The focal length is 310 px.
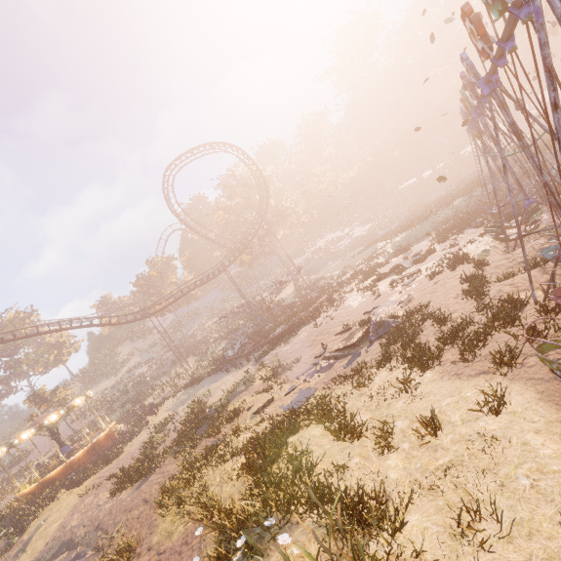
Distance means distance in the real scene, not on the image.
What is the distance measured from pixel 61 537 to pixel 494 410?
1915 centimetres

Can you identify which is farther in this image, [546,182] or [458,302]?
[458,302]

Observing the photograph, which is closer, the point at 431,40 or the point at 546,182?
the point at 546,182

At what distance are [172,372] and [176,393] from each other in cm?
1344

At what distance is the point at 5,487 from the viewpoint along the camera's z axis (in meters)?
31.7

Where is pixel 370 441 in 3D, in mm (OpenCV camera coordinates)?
(2326, 4178, 7857)

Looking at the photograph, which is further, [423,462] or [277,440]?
[277,440]

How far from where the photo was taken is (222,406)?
55.5 ft

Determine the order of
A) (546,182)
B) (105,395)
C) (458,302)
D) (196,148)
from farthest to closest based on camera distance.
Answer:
(105,395)
(196,148)
(458,302)
(546,182)

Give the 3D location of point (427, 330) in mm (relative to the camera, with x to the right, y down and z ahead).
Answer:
(5617, 1914, 11632)

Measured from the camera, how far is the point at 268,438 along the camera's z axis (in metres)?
9.96

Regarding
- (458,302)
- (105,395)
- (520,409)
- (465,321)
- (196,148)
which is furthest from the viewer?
(105,395)

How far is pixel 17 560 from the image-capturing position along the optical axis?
15.9 meters

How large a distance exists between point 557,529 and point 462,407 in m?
3.17

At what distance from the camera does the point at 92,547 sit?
12.5 m

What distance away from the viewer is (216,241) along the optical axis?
4581 centimetres

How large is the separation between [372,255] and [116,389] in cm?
4295

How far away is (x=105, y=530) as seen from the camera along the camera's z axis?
40.7ft

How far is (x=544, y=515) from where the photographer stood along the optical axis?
4.10m

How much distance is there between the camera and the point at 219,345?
45521 mm

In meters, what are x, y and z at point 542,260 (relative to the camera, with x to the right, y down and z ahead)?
(9.28, -0.67, 10.73)

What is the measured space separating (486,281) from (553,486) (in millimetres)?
9353

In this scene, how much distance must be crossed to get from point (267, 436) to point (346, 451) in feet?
11.8
